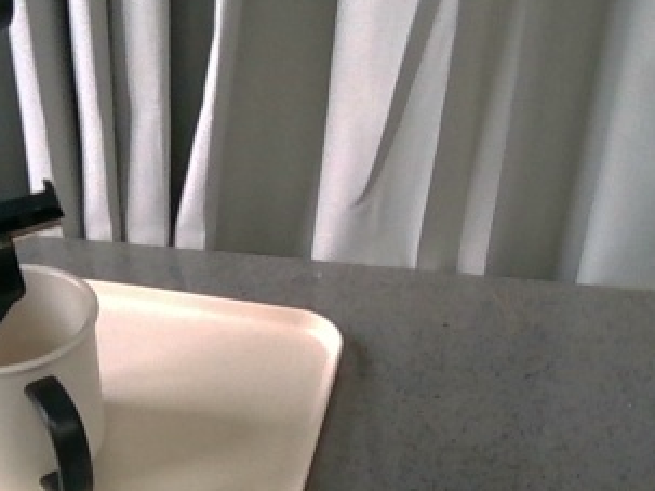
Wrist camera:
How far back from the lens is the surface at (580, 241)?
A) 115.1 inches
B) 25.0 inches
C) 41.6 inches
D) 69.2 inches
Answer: B
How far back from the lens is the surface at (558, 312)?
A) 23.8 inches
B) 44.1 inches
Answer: A
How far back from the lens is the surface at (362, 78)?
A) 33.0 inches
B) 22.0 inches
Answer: B
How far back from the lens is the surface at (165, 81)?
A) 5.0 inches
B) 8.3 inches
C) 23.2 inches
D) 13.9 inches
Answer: C
